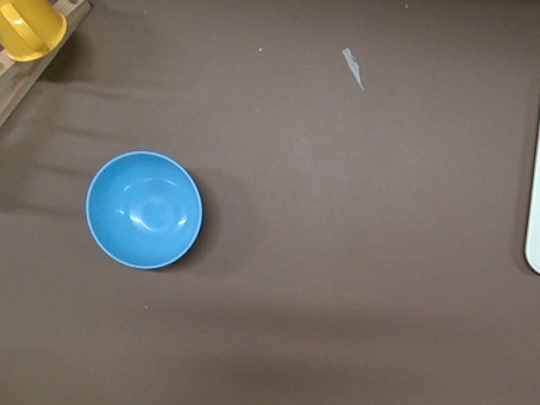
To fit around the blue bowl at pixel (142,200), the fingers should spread 13.1cm.
